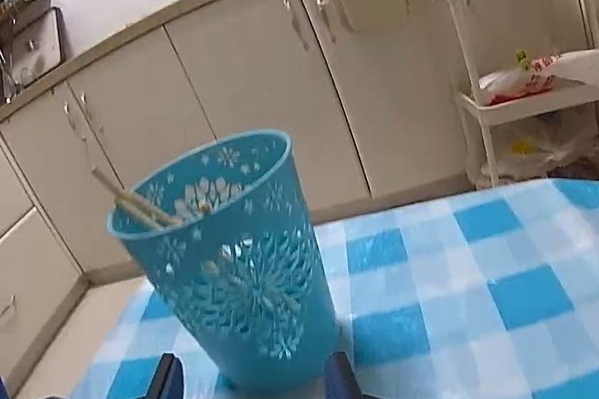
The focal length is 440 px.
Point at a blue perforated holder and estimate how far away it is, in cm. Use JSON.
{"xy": [245, 274], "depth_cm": 25.0}
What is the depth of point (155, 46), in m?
1.119
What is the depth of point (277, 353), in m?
0.290
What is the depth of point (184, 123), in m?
1.265
